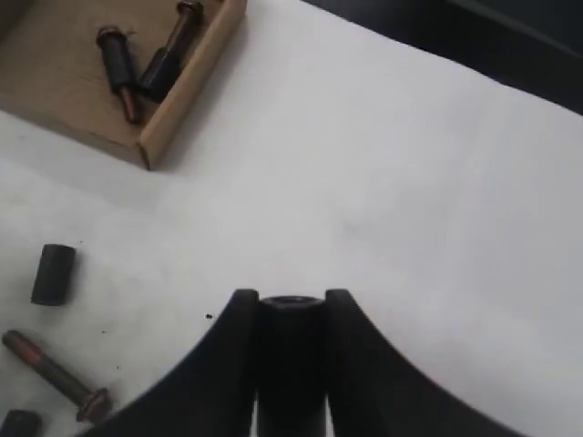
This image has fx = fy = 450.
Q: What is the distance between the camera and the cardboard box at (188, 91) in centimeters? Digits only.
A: 29.2
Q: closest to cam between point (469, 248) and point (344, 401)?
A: point (344, 401)
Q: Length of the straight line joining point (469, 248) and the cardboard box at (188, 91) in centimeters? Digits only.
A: 21.5
